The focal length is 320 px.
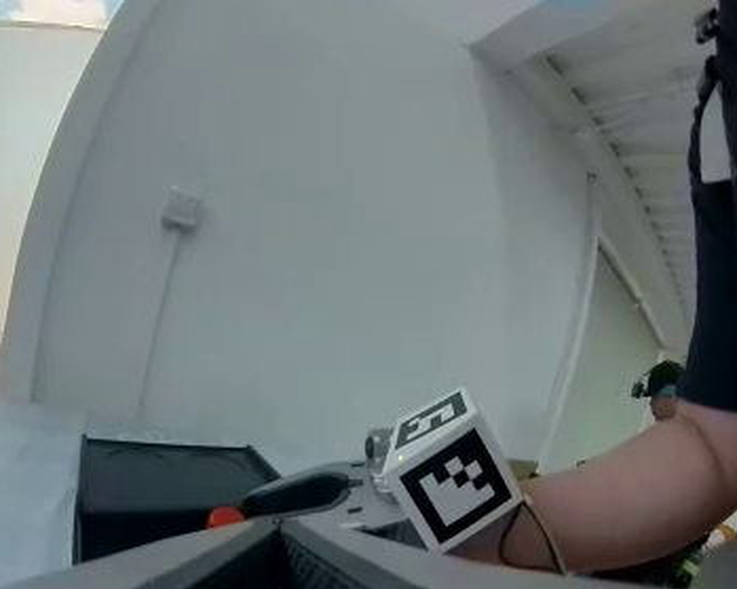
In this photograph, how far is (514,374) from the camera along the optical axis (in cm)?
148.6

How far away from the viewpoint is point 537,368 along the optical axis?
161.0 cm

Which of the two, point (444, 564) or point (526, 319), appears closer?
point (444, 564)

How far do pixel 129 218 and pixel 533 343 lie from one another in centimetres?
170.8

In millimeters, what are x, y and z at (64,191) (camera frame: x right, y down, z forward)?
(-685, -297, 542)

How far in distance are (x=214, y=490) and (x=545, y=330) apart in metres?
1.732

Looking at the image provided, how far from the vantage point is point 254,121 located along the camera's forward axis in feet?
2.720

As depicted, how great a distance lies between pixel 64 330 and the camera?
53.6 cm

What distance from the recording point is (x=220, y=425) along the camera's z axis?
2.451 ft

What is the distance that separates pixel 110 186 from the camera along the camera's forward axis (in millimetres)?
618

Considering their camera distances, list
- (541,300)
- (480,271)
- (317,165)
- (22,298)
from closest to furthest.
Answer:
(22,298), (317,165), (480,271), (541,300)

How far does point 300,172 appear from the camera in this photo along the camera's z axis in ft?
2.956

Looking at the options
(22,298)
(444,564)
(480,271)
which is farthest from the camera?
(480,271)

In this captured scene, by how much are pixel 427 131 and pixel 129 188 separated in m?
0.993

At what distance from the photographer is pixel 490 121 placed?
1394mm

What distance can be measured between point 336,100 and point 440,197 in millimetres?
477

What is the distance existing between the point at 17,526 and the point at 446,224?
52.35 inches

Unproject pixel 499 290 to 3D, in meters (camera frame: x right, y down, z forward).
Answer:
(0.549, -0.029, 1.391)

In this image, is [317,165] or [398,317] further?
[398,317]

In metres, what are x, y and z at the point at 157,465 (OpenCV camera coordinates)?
(-0.242, 0.199, 0.281)

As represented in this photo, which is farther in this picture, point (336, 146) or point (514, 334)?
point (514, 334)

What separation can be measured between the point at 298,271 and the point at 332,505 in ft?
2.465

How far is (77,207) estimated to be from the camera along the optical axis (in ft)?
1.867
